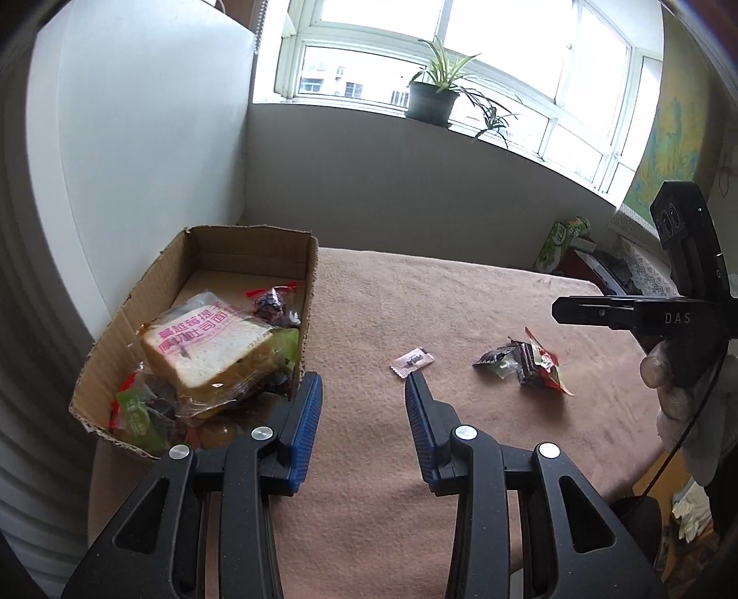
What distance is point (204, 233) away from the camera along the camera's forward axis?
0.955 feet

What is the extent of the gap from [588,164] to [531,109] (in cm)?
73.4

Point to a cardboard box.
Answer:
(309, 272)

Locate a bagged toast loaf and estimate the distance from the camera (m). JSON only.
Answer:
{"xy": [207, 345], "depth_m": 0.176}

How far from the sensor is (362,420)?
0.716ft

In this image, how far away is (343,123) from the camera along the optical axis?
0.63 m

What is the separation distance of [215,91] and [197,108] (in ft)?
0.27

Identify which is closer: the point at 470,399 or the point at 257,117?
the point at 470,399

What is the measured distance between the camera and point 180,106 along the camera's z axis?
0.813 feet

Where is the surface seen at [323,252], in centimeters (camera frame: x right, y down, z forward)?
(-5.7, -7.6, 38.9)

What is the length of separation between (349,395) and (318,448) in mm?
56

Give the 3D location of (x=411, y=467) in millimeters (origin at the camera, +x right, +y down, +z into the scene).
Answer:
(37, 124, 192)

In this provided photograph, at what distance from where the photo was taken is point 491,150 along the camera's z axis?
0.71 m

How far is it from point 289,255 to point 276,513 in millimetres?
266

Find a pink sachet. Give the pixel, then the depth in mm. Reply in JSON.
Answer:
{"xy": [412, 362], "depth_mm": 272}

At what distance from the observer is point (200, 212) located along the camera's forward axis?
418 mm

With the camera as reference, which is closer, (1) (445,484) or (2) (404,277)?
(1) (445,484)

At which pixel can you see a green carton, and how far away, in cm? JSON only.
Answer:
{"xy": [560, 239], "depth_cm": 87.8}

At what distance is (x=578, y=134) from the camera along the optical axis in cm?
127.5

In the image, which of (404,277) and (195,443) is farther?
(404,277)

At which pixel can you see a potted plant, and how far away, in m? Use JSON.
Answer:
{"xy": [433, 99], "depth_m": 0.603}

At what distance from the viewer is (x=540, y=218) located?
88.4cm
